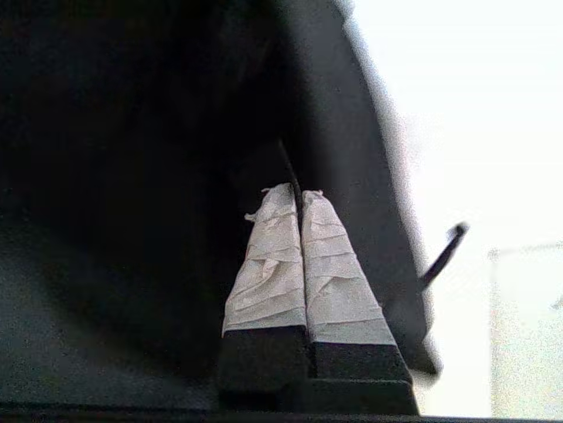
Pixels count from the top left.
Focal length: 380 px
| estimated depth of the surface at column 521, row 406 | 57.4 cm. |
| the surface at column 504, row 271 observed depth | 69.7 cm. |
| range to the surface at column 562, row 400 | 54.7 cm. |
| the surface at column 561, row 308 depth | 61.3 cm. |
| the surface at column 504, row 271 ↔ the surface at column 562, row 400 distance | 21.7 cm. |
